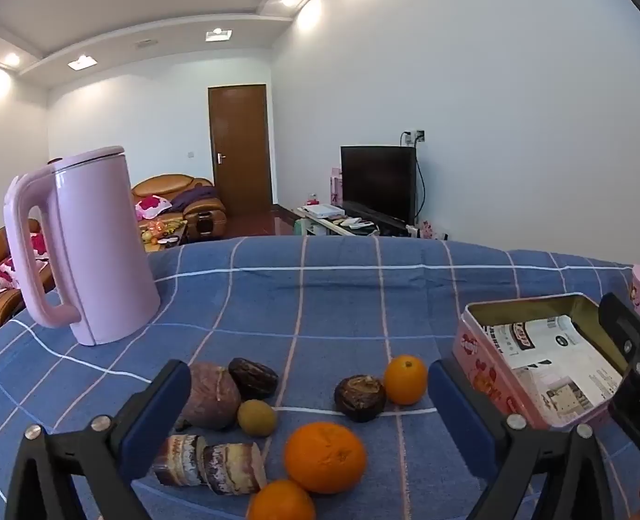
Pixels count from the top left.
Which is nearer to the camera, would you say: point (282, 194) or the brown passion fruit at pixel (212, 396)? brown passion fruit at pixel (212, 396)
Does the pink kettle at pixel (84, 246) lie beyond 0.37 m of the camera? no
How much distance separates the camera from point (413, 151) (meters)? 1.43
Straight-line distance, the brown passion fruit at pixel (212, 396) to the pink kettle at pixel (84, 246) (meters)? 0.21
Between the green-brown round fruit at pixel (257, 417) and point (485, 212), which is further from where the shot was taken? point (485, 212)
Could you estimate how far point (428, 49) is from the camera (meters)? 1.23
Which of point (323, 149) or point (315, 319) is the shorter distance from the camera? point (315, 319)
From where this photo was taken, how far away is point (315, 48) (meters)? 2.38
